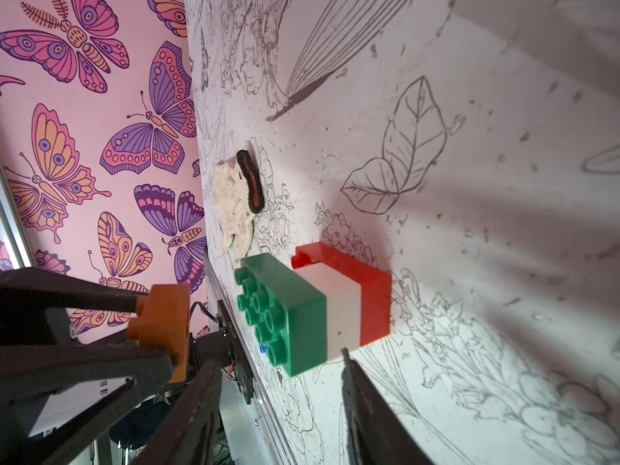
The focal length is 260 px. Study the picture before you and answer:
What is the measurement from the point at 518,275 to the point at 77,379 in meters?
0.16

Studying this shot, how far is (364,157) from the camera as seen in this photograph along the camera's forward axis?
13.6cm

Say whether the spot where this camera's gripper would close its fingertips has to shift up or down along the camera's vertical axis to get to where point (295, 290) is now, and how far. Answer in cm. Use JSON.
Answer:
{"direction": "up", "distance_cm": 2.5}

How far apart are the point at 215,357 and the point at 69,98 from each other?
0.55 m

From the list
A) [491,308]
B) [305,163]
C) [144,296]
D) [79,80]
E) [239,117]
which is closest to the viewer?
[491,308]

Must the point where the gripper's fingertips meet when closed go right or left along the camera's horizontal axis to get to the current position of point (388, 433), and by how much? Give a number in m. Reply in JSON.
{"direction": "right", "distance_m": 0.030}

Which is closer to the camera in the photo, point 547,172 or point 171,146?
point 547,172

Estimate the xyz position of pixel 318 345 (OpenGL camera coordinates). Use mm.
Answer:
(3, -46, -116)

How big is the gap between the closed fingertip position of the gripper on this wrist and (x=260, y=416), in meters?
0.37

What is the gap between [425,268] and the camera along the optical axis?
11.7cm

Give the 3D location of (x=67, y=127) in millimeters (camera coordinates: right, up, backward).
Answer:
(-494, 200, -472)

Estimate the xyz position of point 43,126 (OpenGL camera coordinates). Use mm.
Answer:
(-528, 195, -453)

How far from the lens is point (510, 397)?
3.83 inches

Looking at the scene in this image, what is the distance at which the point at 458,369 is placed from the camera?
11.2cm

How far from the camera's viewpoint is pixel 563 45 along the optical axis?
0.239ft

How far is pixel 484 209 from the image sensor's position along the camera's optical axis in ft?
0.31

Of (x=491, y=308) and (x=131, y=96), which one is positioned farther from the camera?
(x=131, y=96)

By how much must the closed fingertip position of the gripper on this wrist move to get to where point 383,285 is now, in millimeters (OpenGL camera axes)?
(45, 25, -36)

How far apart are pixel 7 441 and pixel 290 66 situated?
0.23 metres

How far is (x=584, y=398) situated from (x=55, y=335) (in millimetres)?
212

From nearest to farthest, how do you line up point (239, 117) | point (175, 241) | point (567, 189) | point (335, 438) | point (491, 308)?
point (567, 189) < point (491, 308) < point (335, 438) < point (239, 117) < point (175, 241)

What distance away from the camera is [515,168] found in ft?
0.28

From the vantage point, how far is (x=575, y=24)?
71mm

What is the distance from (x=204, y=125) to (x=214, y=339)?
377mm

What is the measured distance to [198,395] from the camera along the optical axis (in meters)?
0.07

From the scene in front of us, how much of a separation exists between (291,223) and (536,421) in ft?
0.54

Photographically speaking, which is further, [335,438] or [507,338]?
[335,438]
